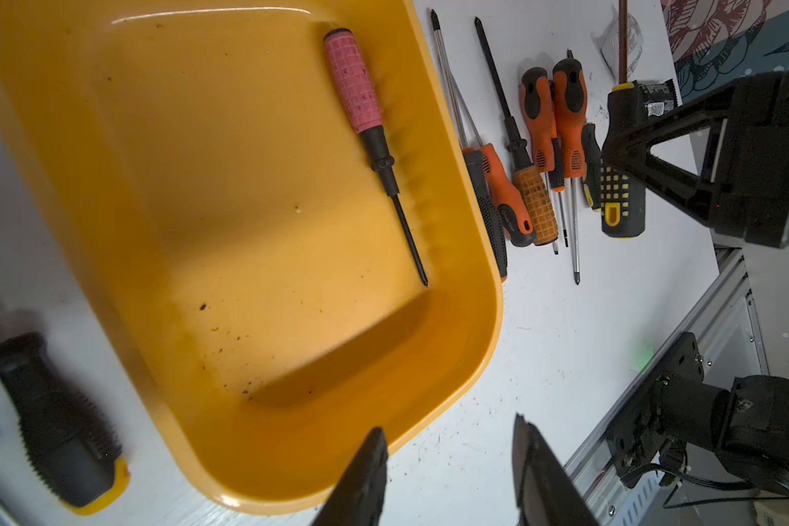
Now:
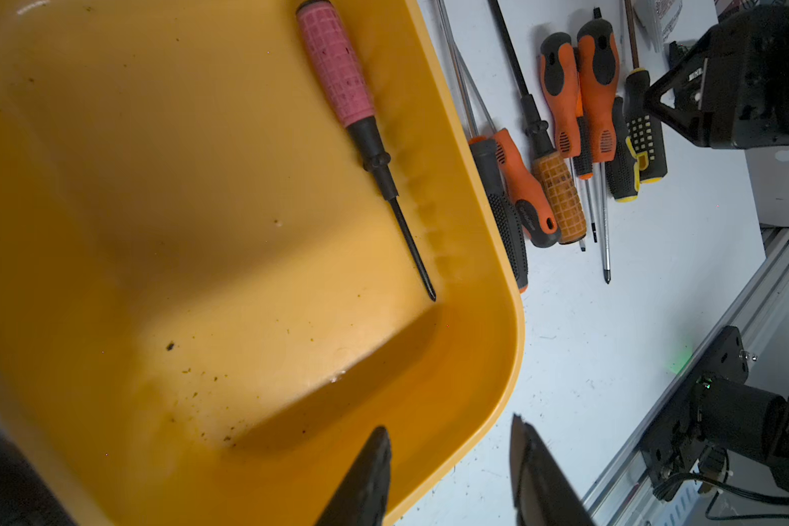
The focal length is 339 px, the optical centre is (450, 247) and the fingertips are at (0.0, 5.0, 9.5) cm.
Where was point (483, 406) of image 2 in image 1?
[461, 375]
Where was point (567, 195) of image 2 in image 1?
[542, 202]
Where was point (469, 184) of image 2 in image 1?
[460, 182]
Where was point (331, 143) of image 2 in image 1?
[345, 146]
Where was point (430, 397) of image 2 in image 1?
[420, 365]
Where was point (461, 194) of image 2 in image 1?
[453, 194]
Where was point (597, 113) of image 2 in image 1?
[569, 135]
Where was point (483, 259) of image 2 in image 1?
[469, 246]
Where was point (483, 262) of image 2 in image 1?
[469, 248]
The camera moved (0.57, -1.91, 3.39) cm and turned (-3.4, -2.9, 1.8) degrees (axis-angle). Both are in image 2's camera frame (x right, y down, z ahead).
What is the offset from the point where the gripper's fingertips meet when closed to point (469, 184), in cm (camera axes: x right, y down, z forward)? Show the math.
Same point in image 1: (460, 182)
Lens distortion: small
Without the rotation = (460, 182) rotated by (3.4, 2.9, -1.8) degrees = (475, 160)
Parallax in y = 160 − 184 = -24 px
Pixels from centre = 160 − 247 = -87 px
Depth = (focal length × move down − pixels from centre × move ahead) / parallax = (339 × (-1.91) − (-87) × 3.39) / (-24) = (-647.49 − (-294.93)) / (-24) = -352.56 / (-24) = 14.7 cm
Right of the camera ≈ 0.8 cm
Down from the camera ≈ -2.5 cm
From the fingertips = (right, down, depth) − fingertips = (0.8, -2.5, 14.7) − (0.0, 5.0, 9.5) = (0.8, -7.5, 5.2) cm
Between the fingers? no
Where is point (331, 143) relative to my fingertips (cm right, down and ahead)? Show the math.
Same point in image 1: (345, 146)
Lens distortion: small
Without the rotation = (345, 146) rotated by (3.4, 2.9, -1.8) degrees = (358, 128)
Parallax in x = 358 − 331 = 27 px
Pixels from centre = 358 − 450 = -92 px
Depth = (focal length × move right − pixels from centre × move ahead) / parallax = (339 × 0.57 − (-92) × 3.39) / 27 = (193.23 − (-311.88)) / 27 = 505.11 / 27 = 18.7 cm
Right of the camera ≈ -6.6 cm
Down from the camera ≈ -5.4 cm
From the fingertips = (right, down, depth) − fingertips = (-6.6, -5.4, 18.7) − (0.0, 5.0, 9.5) = (-6.6, -10.4, 9.2) cm
Between the fingers? no
